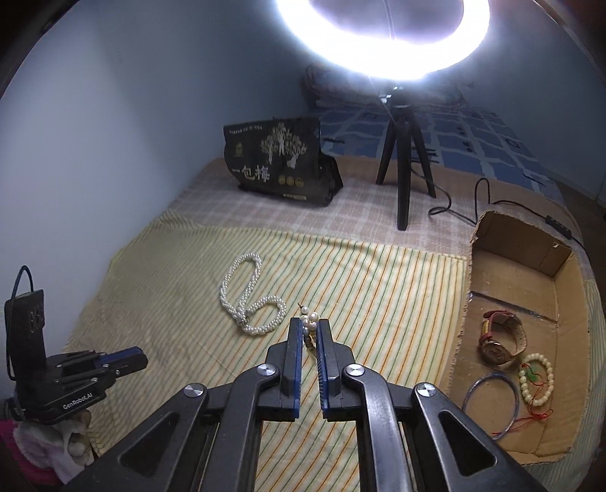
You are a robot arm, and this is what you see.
* **the point at (x=255, y=278) z distance from camera (inches):** 12.0
* **real distance the point at (x=185, y=279) to the point at (x=291, y=417) (inches):** 12.9
* **dist the point at (x=273, y=75) to the point at (x=282, y=316) (inches):** 37.1
* **the point at (x=185, y=279) camera depth (inches):** 13.2
* **nearest pick (the point at (x=282, y=316), the point at (x=273, y=75)):** point at (x=282, y=316)
* **distance the point at (x=136, y=364) to the point at (x=255, y=278) (inches):** 7.4
* **nearest pick (the point at (x=136, y=364), the point at (x=291, y=417)):** point at (x=291, y=417)
